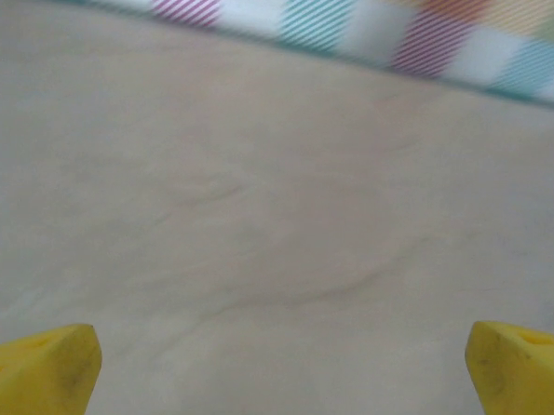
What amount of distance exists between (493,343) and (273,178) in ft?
1.008

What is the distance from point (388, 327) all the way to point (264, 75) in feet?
1.081

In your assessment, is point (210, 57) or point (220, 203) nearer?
point (220, 203)

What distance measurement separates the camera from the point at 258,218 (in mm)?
350

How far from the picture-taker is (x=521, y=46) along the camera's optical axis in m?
0.525

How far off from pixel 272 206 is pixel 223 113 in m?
0.130

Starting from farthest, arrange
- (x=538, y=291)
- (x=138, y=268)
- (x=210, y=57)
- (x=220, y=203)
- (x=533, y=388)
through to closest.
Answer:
(x=210, y=57) > (x=538, y=291) > (x=220, y=203) > (x=138, y=268) > (x=533, y=388)

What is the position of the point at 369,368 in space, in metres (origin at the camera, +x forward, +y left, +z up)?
(0.296, -0.075, -0.131)

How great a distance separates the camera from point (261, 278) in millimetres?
317

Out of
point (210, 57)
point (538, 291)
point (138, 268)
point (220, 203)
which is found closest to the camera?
point (138, 268)

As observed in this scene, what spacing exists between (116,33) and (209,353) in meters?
0.398

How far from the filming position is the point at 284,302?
0.310 m

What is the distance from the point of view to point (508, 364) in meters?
0.078

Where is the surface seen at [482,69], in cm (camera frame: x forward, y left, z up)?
(55.7, -31.9, 21.4)

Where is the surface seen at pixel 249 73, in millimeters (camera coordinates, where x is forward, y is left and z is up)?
(462, 35, 171)

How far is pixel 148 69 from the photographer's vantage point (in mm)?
427

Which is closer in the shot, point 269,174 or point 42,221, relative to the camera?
point 42,221

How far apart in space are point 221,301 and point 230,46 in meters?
0.342

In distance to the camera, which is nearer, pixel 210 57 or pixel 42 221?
pixel 42 221

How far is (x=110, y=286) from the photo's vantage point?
0.944 feet

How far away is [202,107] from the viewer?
41.2cm

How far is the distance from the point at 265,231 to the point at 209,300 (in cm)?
8.3

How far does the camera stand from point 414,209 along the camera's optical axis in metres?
0.396
